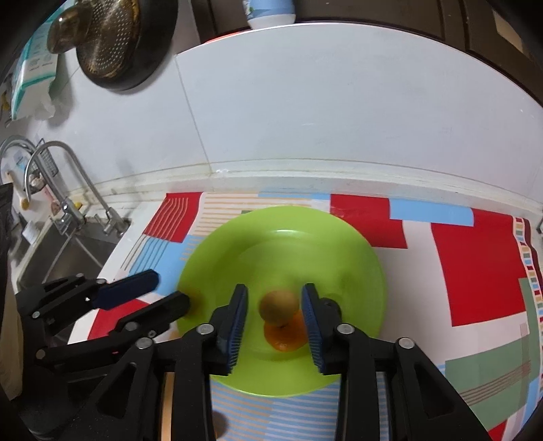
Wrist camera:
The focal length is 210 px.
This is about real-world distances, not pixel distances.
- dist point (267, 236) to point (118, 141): 354 millimeters
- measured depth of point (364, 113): 201 millimeters
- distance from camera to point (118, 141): 297 millimeters
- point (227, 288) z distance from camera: 220 millimeters
